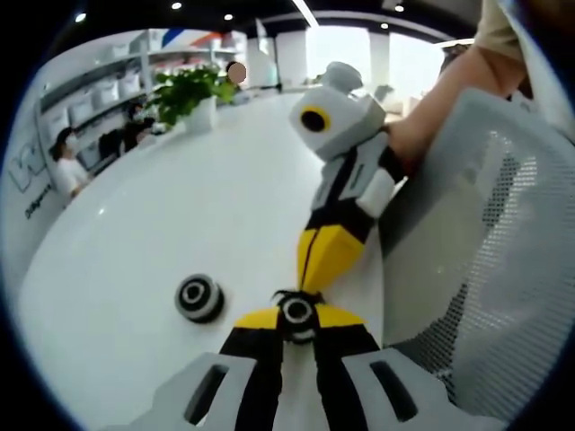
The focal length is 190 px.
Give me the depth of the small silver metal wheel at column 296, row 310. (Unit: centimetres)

12.7 centimetres

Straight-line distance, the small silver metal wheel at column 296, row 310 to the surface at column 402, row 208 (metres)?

0.158 metres

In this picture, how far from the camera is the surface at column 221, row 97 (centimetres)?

59.8 centimetres

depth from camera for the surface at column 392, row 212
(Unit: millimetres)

204 millimetres

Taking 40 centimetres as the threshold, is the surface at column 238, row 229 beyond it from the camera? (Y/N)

N

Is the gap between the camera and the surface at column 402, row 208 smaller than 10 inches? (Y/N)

Y

